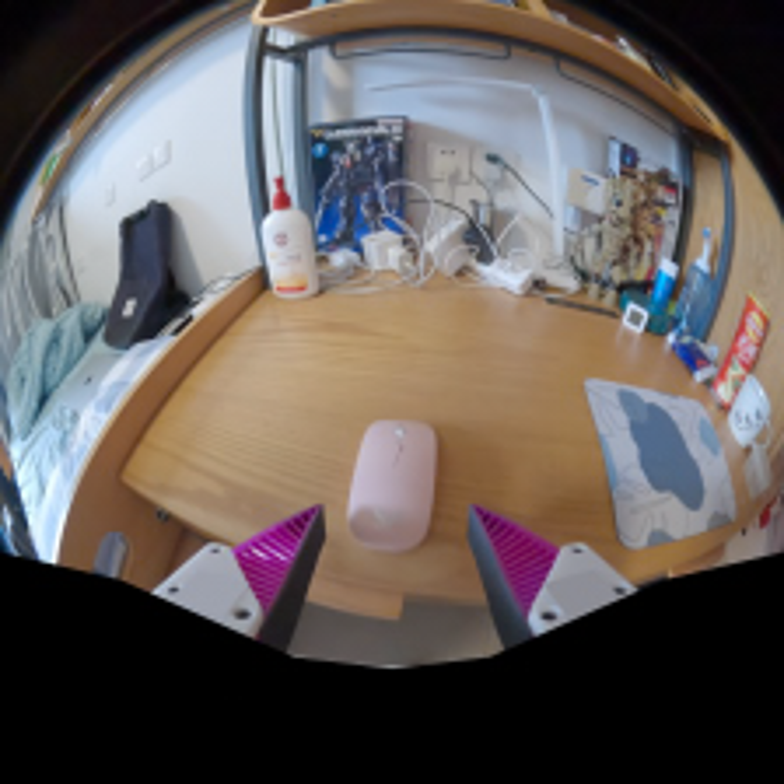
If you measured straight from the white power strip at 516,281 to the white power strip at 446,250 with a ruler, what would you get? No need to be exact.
About 127 mm

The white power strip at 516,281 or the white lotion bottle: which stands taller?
The white lotion bottle

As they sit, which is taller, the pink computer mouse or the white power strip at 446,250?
The white power strip

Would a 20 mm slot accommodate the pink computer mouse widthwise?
Nope

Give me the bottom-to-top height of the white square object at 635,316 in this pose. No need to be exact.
About 36 mm

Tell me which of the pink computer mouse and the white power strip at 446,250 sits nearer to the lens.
The pink computer mouse

